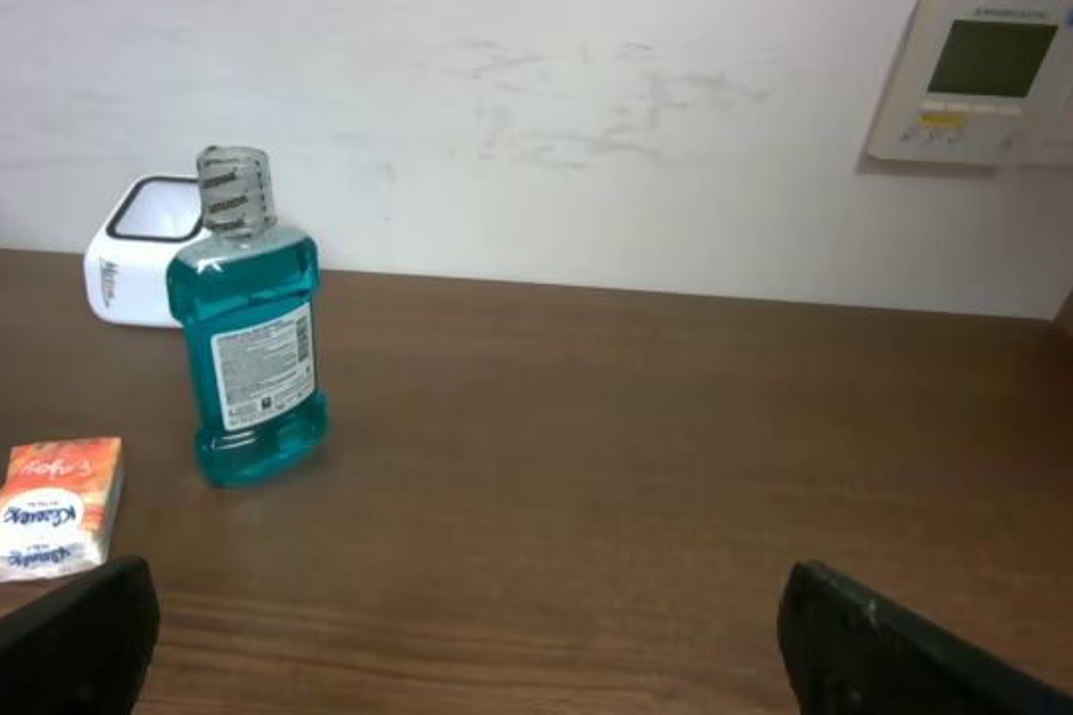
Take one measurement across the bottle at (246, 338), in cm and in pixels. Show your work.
Real span: about 17.2 cm
Endpoints: (235, 148), (255, 479)
Span in the image = sqrt((255 - 235)^2 + (479 - 148)^2) = 332 px
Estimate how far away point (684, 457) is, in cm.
40.3
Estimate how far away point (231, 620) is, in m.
0.282
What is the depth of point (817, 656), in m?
0.085
